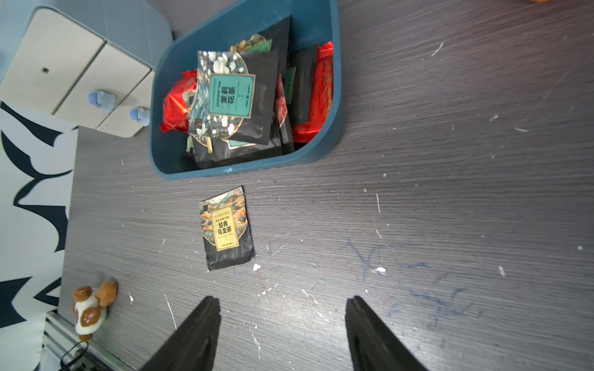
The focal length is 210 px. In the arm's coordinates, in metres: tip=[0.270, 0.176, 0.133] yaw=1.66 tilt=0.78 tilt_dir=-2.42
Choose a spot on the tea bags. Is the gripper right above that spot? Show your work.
Tea bags: pixel (229, 93)
Where the gripper would land: (352, 260)
Error right in the picture ≈ -0.096 m
Error up in the picture ≈ 0.148 m
Picture right, in the arm's axes = (cos(yaw), sin(yaw)) = (cos(1.66), sin(1.66)) = (-0.089, 0.996)
Picture up, in the arm's axes = (-sin(yaw), cos(yaw)) = (-0.996, -0.089)
Move = error right × picture right + error up × picture up = -0.096 × (-0.089, 0.996) + 0.148 × (-0.996, -0.089) = (-0.139, -0.109) m
New position = tip + move = (0.270, 0.176) + (-0.139, -0.109) = (0.131, 0.067) m
Length of the move = √((-0.139)² + (-0.109)²) = 0.177 m
Lined up (within 0.02 m)? 0.177 ≥ 0.02, so no
